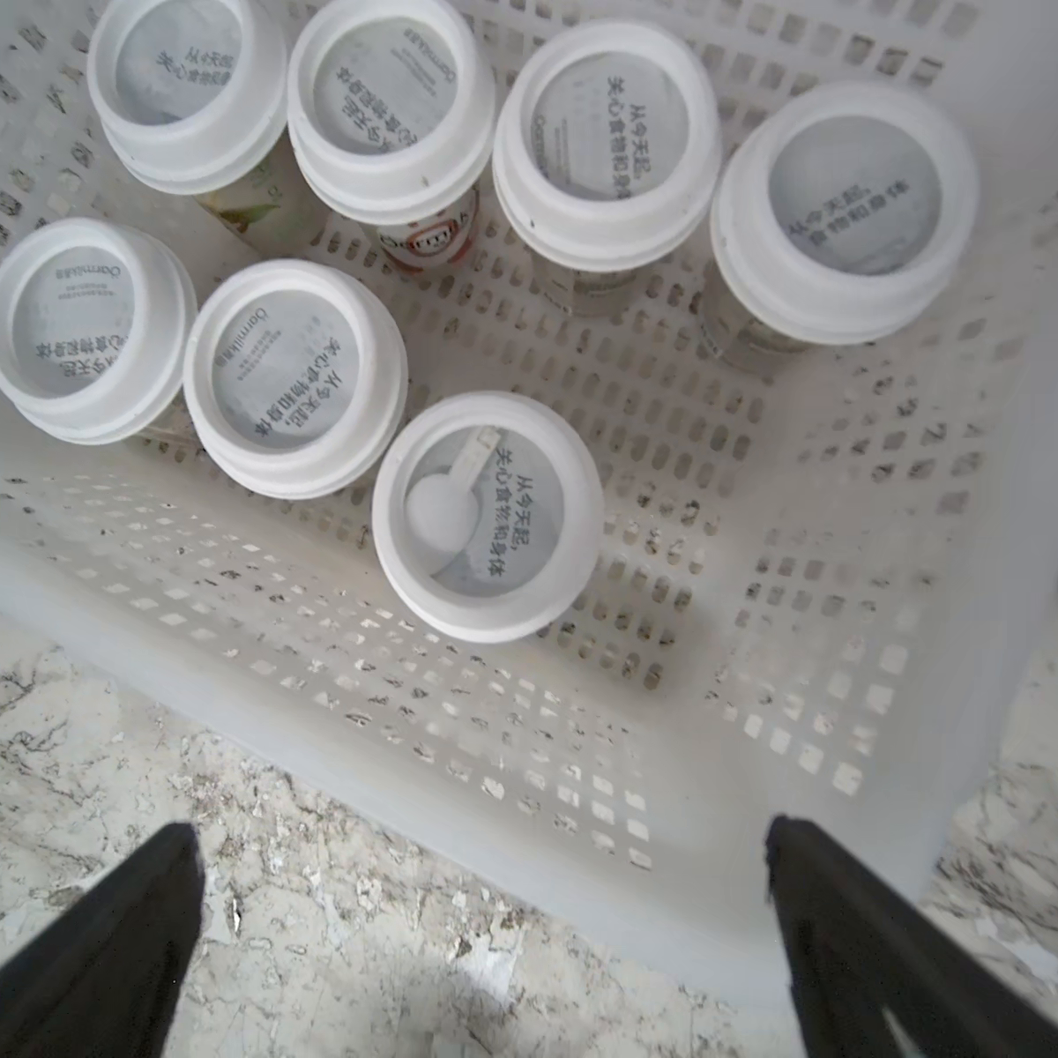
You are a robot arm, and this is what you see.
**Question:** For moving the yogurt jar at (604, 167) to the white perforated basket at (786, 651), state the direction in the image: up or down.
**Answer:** down

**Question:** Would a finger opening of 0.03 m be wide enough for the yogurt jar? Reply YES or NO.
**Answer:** NO

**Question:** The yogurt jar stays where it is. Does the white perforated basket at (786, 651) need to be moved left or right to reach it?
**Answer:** left

